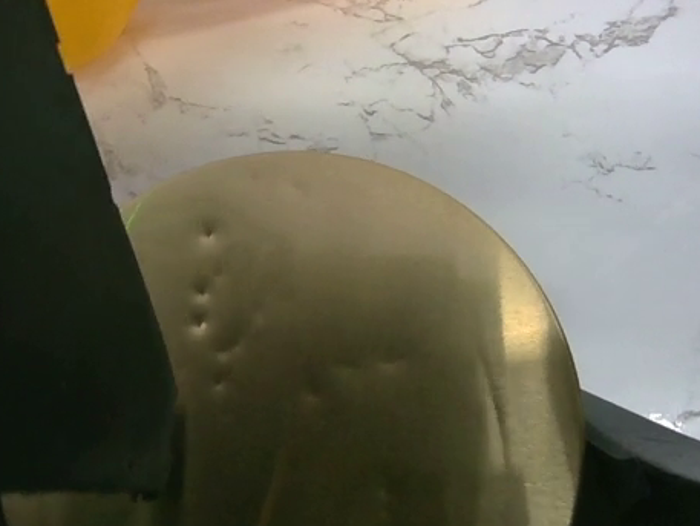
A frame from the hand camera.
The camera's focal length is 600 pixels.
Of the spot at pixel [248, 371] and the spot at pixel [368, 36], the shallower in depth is the spot at pixel [248, 371].
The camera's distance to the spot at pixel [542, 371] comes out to 8 centimetres.
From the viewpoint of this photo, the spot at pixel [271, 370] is 8 centimetres away.
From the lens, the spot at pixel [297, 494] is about 8 centimetres away.
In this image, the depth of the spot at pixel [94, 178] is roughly 6 centimetres.
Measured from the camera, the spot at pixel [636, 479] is 8 centimetres away.
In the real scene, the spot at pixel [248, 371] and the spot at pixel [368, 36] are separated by 14 centimetres, point to point.
